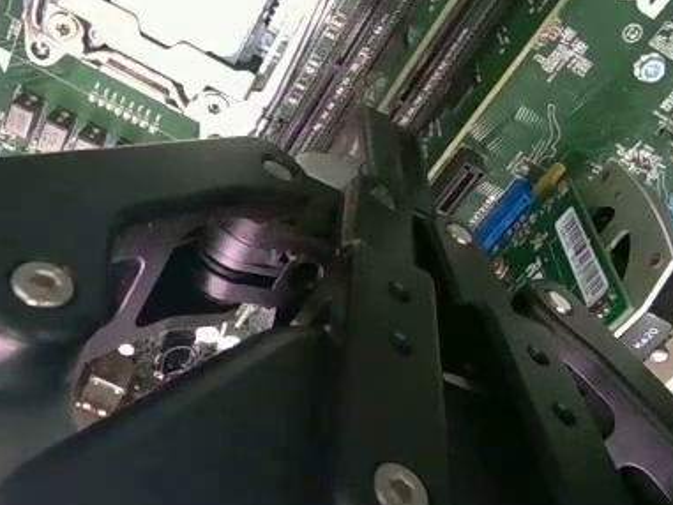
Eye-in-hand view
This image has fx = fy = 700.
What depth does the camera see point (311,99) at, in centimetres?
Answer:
It's about 19.7 centimetres away.
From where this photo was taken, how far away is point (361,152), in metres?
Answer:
About 0.149 metres.
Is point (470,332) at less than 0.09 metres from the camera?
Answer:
No
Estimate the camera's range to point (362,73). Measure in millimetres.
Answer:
Depth: 191 millimetres.
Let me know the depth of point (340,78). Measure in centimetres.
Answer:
The camera is 19.3 centimetres from point (340,78).
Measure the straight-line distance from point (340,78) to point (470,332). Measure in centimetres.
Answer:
Approximately 10.5 centimetres.
